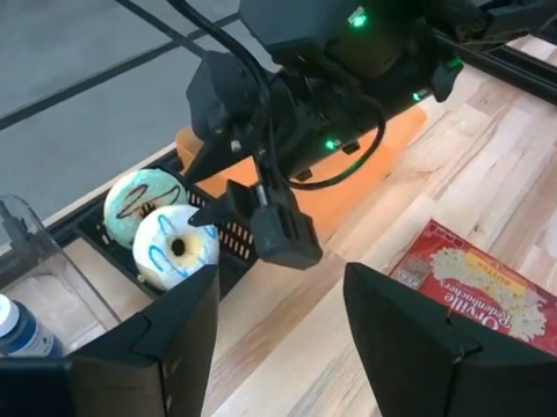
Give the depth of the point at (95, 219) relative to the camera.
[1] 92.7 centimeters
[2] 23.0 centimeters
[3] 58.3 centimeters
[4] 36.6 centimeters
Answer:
4
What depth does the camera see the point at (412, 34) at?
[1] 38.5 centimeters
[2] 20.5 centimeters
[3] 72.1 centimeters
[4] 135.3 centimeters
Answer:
2
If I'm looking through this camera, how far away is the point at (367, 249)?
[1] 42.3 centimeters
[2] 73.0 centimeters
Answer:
1
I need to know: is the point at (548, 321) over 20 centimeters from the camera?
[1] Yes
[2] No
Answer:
1
